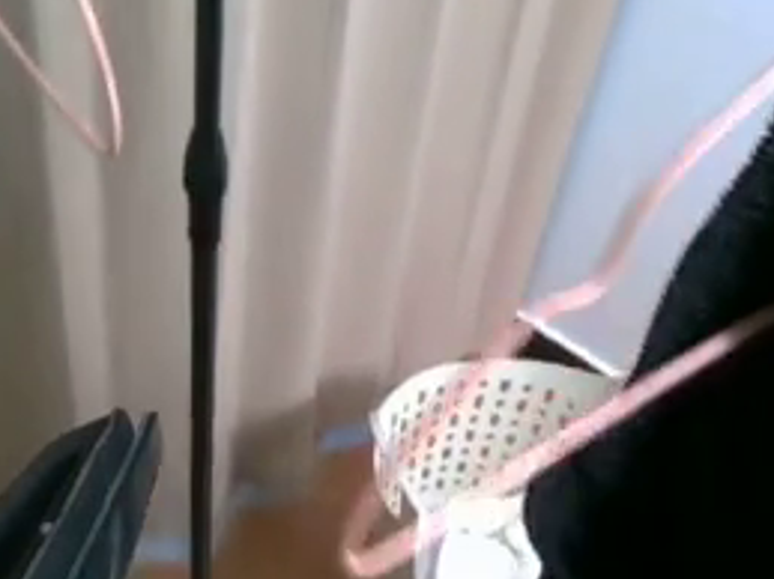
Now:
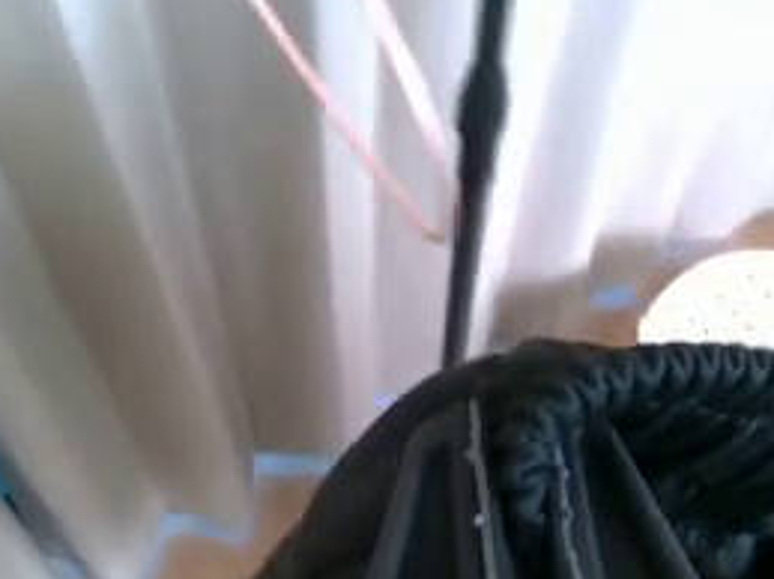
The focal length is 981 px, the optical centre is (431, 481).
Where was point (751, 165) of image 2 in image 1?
[447, 306]
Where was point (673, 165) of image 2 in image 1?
[380, 303]
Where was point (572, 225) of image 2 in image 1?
[297, 358]
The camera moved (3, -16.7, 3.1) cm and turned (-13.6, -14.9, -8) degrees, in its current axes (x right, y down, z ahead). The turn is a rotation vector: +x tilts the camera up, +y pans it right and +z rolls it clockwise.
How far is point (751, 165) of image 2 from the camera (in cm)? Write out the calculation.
In image 1: (447, 306)
Lens distortion: small
Without the rotation = (447, 306) rotated by (13.6, 14.9, 8) degrees = (767, 59)
Shift in y = 59 - 165 = -106 px
Pixels from centre = 59 - 481 = -422 px
Depth = (focal length * move down - pixels from centre * move ahead) / shift = (981 * (-16.7) - (-422) * 3.1) / (-106) = (-16382.7 - (-1308.2)) / (-106) = -15074.5 / (-106) = 142.2 cm
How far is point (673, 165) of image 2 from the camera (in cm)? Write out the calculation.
In image 1: (380, 303)
Lens distortion: small
Without the rotation = (380, 303) rotated by (13.6, 14.9, 8) degrees = (691, 51)
Shift in y = 51 - 165 = -114 px
Pixels from centre = 51 - 481 = -430 px
Depth = (focal length * move down - pixels from centre * move ahead) / shift = (981 * (-16.7) - (-430) * 3.1) / (-114) = (-16382.7 - (-1333)) / (-114) = -15049.7 / (-114) = 132.0 cm
